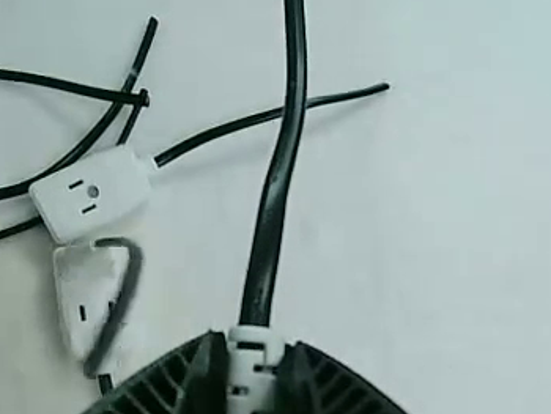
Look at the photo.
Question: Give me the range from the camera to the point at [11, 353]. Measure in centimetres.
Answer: 31.8 centimetres or so.

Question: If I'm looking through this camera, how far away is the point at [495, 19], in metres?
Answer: Estimated at 0.405 metres.

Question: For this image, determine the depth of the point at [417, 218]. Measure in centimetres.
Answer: 35.7 centimetres.

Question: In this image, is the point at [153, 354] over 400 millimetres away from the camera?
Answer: no

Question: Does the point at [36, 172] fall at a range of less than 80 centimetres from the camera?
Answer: yes

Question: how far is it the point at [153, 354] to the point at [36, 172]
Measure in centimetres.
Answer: Looks like 10.9 centimetres.

